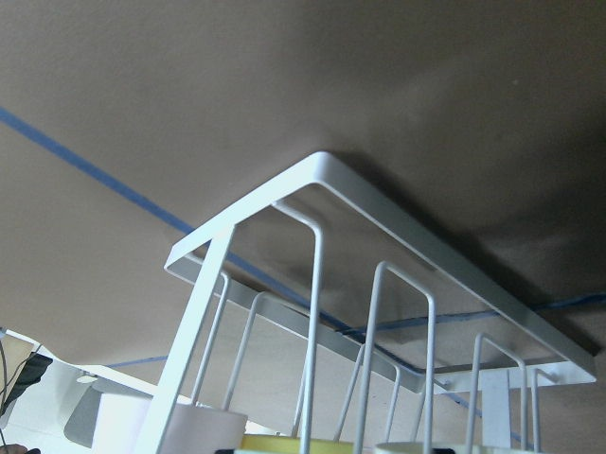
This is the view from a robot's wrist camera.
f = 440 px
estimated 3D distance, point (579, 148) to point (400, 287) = 122 millimeters
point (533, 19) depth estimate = 109 millimeters
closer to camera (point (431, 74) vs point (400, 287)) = point (431, 74)
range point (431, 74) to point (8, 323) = 509 millimeters
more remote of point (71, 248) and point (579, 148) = point (71, 248)
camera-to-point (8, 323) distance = 467 millimeters
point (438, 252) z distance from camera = 190 millimeters
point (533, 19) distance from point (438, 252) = 102 millimeters
